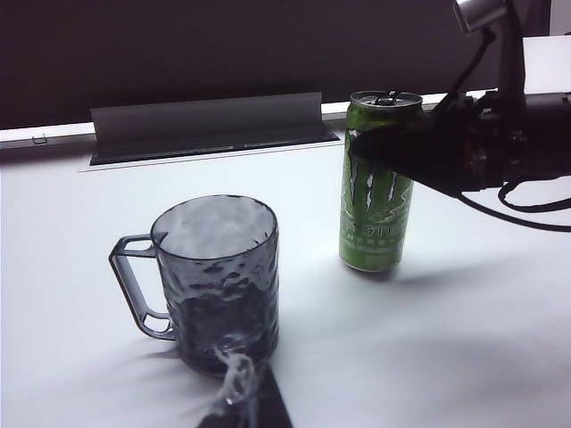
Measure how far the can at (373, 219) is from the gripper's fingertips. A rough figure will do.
It's 10 inches.

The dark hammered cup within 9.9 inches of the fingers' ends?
Yes

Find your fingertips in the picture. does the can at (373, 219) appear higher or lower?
In the picture, the can at (373, 219) appears higher than the fingertips.

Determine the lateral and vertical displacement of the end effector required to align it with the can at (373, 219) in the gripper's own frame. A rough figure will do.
Go 3 inches right and 3 inches down.

